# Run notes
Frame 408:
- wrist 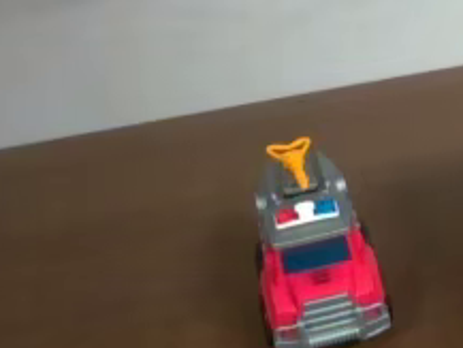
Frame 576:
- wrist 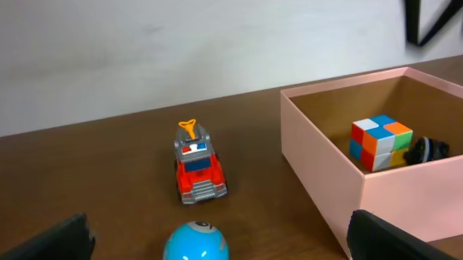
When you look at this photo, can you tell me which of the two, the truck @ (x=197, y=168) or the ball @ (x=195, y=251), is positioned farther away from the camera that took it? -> The truck
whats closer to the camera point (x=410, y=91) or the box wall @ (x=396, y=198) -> The box wall @ (x=396, y=198)
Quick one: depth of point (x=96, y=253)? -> 29.7 centimeters
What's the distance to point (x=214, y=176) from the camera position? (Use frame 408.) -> 54.0 centimeters
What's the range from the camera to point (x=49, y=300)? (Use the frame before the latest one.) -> 45.0 centimeters
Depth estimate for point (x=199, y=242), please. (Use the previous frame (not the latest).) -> 46.5 centimeters
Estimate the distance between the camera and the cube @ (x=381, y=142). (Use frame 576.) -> 33.6 centimeters
